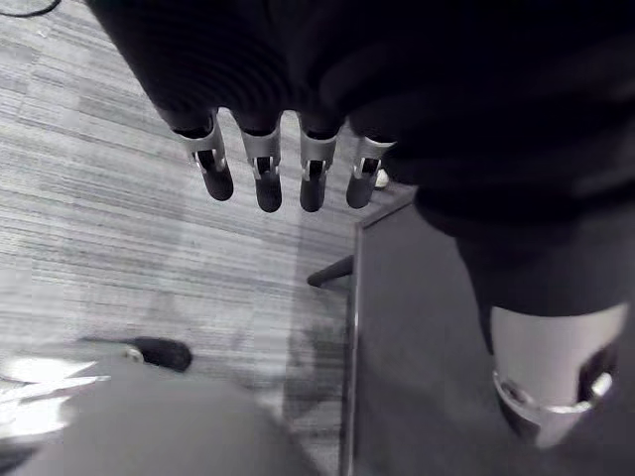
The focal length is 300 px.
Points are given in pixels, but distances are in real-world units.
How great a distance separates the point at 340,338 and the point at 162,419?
597 mm

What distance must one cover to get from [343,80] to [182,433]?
0.519 feet

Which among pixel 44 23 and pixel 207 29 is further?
pixel 44 23

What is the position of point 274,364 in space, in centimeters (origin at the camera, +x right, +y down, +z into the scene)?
(-11.0, 24.5, 63.3)

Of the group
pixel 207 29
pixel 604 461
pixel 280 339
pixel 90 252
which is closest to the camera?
pixel 207 29

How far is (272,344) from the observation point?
63.9 cm

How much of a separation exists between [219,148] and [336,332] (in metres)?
0.639

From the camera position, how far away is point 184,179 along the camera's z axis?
0.626 meters

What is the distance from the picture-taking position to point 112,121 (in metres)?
0.588

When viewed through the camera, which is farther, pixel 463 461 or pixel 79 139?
pixel 79 139

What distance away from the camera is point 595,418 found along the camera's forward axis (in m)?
0.178

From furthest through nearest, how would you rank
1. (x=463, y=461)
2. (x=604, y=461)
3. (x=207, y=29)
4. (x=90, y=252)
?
(x=90, y=252) → (x=463, y=461) → (x=604, y=461) → (x=207, y=29)

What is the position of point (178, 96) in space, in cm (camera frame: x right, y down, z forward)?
(-3.4, -3.5, 6.9)

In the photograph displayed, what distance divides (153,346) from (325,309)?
35.8 centimetres

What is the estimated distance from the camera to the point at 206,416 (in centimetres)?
15.0

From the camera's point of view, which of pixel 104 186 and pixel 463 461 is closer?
pixel 463 461

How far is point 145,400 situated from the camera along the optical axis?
0.167 meters

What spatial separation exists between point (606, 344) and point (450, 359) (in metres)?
0.187

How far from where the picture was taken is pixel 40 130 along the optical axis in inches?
20.94

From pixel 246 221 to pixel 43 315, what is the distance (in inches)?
14.94

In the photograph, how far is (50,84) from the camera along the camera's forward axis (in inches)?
21.74

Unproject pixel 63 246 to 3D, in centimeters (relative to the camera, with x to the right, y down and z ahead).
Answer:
(-45.4, -0.4, 51.6)

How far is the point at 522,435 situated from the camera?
0.170 meters
